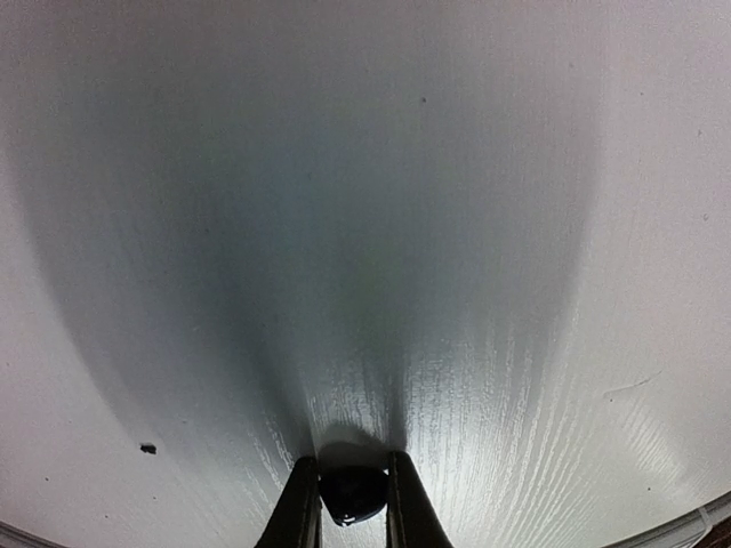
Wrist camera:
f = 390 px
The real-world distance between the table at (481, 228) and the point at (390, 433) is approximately 5 centimetres.
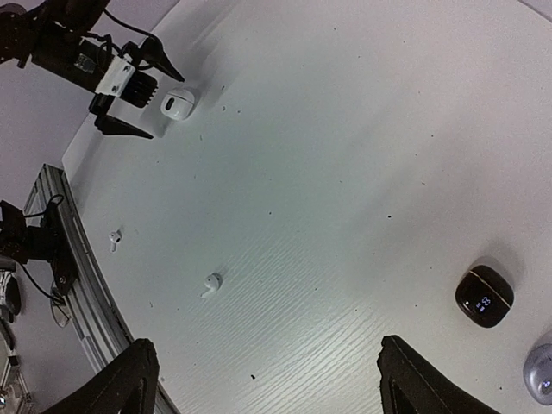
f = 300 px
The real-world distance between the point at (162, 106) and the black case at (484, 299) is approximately 45 centimetres.
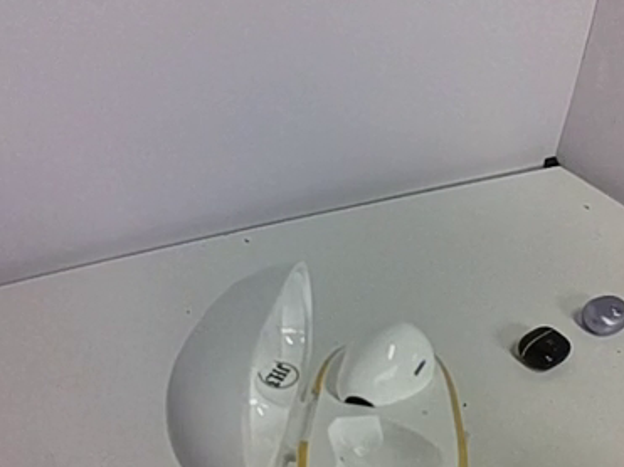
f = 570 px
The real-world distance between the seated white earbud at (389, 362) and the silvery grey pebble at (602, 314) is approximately 58 centimetres.
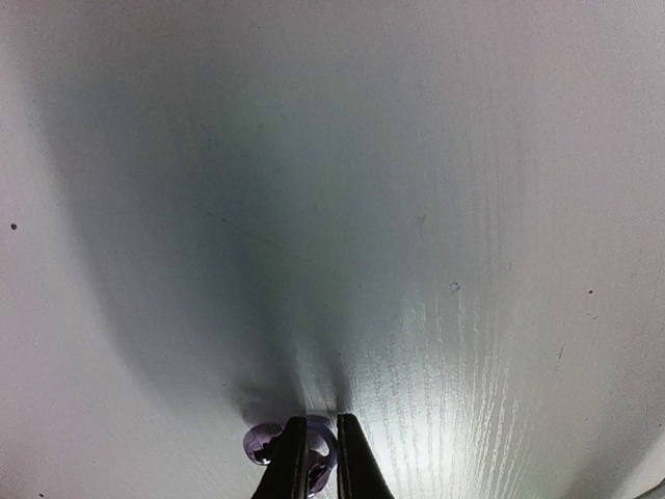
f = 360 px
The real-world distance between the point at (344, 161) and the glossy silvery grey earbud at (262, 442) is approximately 8 centimetres.
